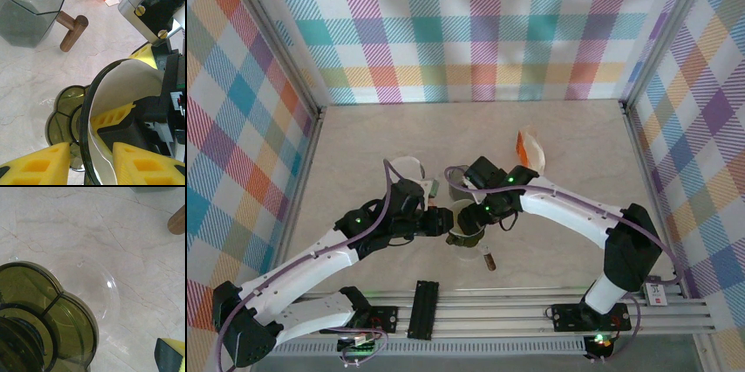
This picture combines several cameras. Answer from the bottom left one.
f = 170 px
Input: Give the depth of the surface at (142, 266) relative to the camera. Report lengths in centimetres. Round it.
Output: 19 centimetres from the camera.
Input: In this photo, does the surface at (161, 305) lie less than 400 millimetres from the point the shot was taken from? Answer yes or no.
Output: Yes.
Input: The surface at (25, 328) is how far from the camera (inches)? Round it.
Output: 3 inches.
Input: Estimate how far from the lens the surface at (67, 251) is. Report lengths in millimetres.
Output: Looks like 203 millimetres.
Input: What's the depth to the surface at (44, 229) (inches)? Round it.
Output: I'd say 8 inches.
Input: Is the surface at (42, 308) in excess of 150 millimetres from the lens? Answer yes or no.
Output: No.
